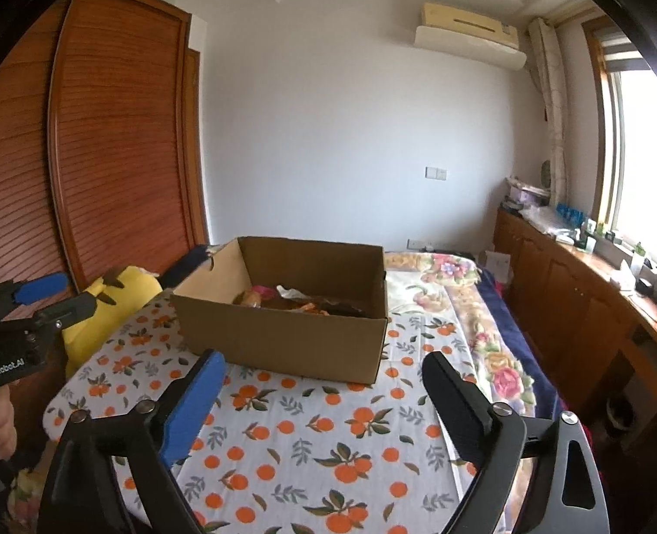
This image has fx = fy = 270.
Input: Which is closer: point (119,304), the bed located at (461,294)?
Output: Point (119,304).
